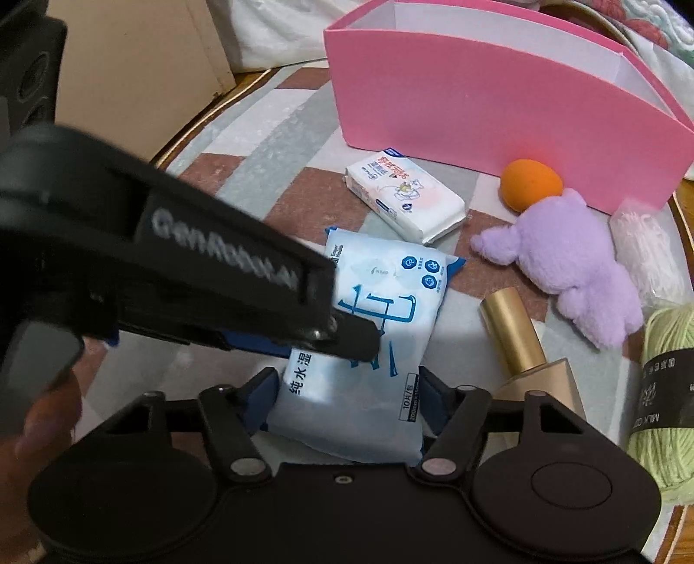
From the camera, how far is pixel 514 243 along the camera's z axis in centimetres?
16.5

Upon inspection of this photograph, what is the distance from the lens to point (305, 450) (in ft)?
0.50

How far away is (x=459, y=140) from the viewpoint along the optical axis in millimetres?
205

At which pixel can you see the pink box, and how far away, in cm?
(499,109), 16.7 cm

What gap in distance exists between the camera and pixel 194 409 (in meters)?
0.09

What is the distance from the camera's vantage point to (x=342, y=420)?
12.5 centimetres

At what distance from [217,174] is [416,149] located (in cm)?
17.5

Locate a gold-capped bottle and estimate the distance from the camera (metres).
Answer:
(521, 343), 0.138 metres

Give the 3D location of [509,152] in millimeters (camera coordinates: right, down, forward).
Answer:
(121, -107, 193)

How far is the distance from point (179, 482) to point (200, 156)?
318 mm

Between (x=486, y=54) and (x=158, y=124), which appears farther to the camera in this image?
(x=158, y=124)

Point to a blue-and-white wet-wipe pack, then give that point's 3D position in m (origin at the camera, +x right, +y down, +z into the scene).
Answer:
(402, 336), at (0.027, 0.016, 0.142)

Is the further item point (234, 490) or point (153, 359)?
point (153, 359)

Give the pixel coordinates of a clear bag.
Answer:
(642, 243)

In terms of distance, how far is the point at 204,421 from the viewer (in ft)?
0.25

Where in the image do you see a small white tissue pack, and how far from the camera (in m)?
(404, 195), 0.192 m

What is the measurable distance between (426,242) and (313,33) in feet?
1.21

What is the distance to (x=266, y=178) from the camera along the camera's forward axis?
0.25 meters

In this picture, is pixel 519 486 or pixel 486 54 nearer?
pixel 519 486

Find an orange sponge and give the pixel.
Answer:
(531, 182)

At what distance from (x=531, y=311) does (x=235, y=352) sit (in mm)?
178

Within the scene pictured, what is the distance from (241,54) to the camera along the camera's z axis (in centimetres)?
35.4

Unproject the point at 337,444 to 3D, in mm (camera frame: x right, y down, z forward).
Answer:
(-2, 59, 123)
